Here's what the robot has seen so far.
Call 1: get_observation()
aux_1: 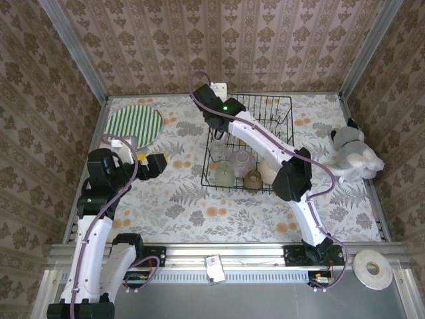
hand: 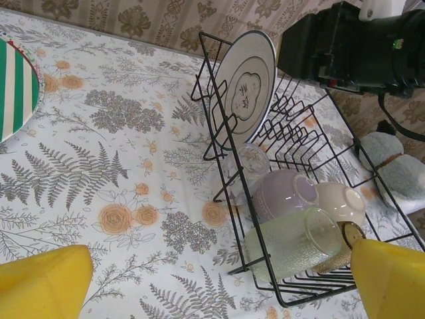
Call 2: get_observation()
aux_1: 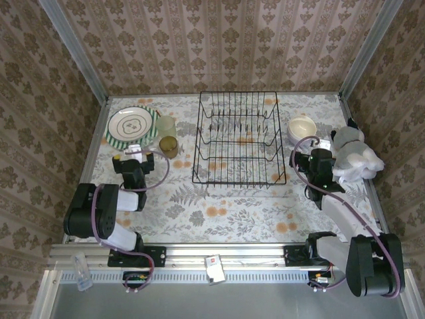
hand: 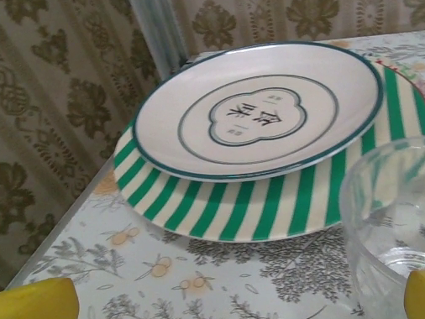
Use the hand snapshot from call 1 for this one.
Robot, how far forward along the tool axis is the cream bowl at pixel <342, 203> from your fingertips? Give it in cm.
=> 29.1
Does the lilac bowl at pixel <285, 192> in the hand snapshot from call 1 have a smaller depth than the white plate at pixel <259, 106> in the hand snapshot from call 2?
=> no
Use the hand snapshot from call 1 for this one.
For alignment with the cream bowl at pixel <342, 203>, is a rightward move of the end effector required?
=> yes
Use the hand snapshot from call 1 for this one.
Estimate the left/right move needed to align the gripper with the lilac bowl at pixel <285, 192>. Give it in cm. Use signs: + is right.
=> 10.4
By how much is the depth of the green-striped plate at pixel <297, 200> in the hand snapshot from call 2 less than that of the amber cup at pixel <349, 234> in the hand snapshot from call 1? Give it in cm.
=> 16.5
